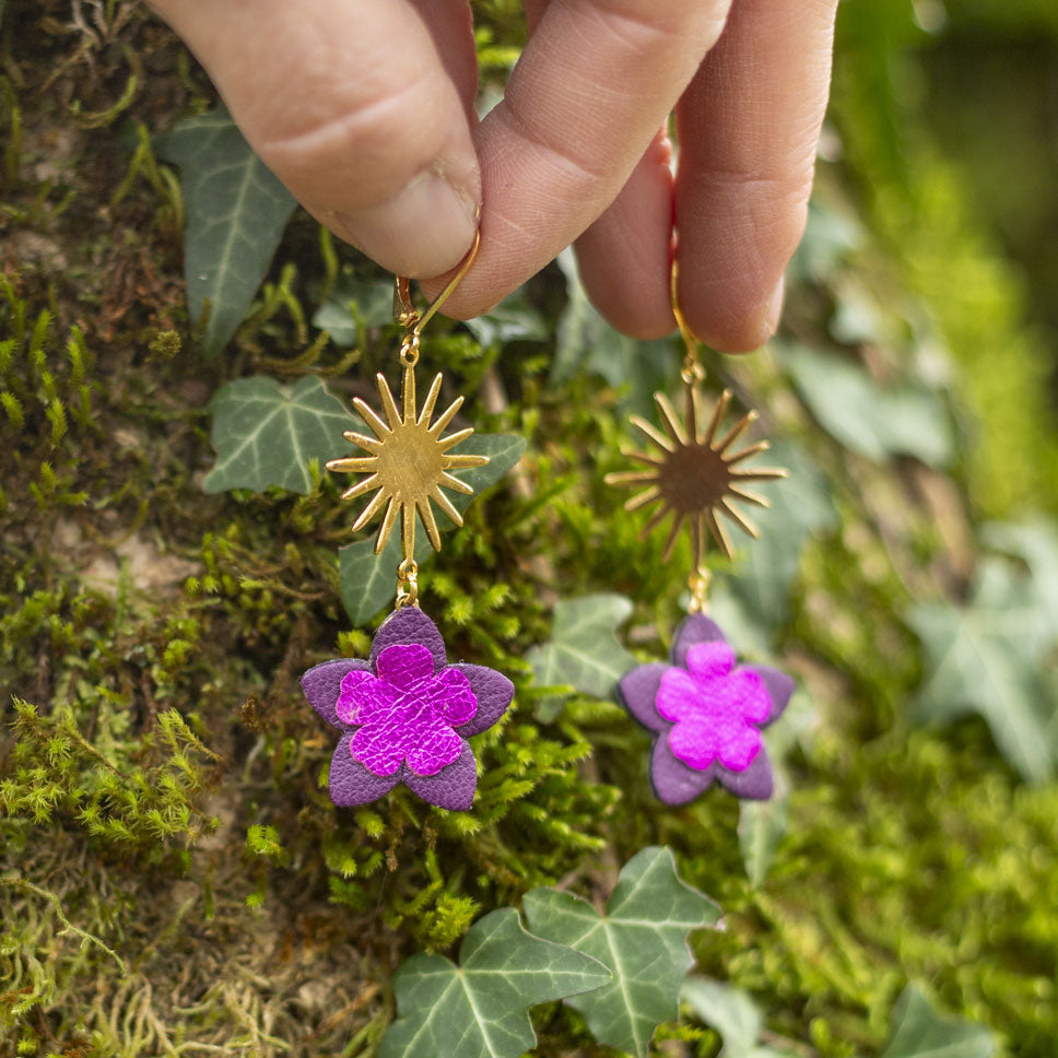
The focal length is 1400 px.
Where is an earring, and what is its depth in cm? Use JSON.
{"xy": [407, 648], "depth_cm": 15.6}
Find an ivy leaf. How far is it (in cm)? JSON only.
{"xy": [223, 220], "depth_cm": 16.9}
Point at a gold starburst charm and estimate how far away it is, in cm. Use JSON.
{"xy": [406, 461], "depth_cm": 16.2}
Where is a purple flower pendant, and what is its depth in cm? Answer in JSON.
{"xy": [407, 716], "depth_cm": 15.5}
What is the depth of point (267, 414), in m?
0.166
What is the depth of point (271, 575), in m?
0.167
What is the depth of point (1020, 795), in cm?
22.5
